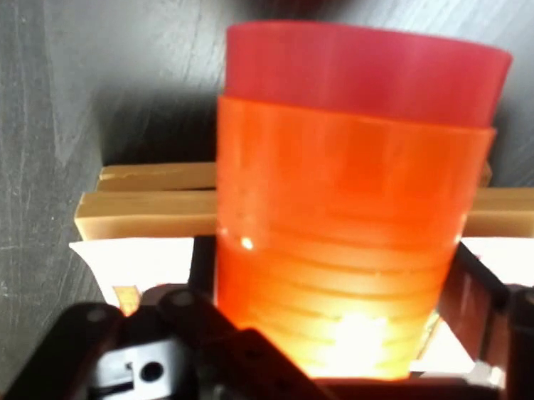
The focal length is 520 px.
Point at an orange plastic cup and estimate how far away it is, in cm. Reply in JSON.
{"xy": [347, 185], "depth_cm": 12.0}
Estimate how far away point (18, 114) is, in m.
0.229
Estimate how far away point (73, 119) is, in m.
0.230
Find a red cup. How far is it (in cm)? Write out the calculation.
Position in the image: (394, 75)
Edges: (360, 113), (371, 28)
Size in the image = √((371 - 360)² + (113 - 28)²) = 86 px
Actual size ≈ 1.7 cm
Distance from the camera = focal length × actual size / size in the image = 520 × 1.7 / 86 = 10.3 cm
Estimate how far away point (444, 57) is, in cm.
10.9
